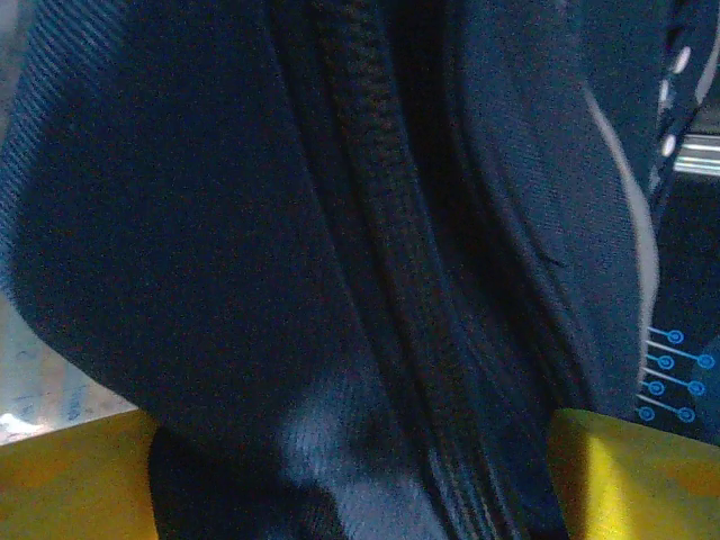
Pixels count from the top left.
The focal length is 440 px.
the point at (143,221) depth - 7.2 cm
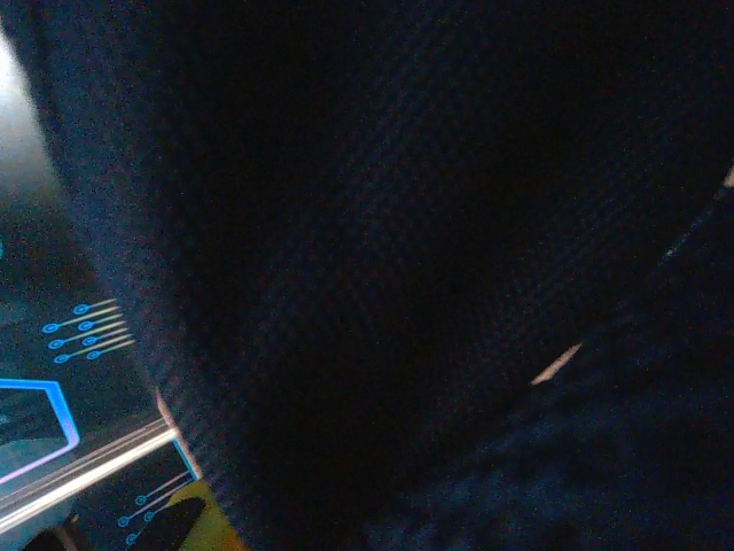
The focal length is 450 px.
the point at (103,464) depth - 85.1 cm
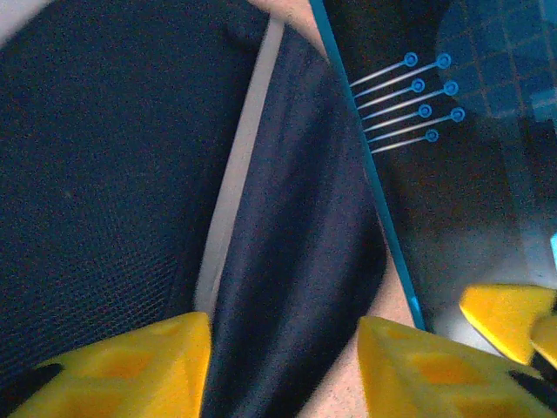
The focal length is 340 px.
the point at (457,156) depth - 48.0 cm
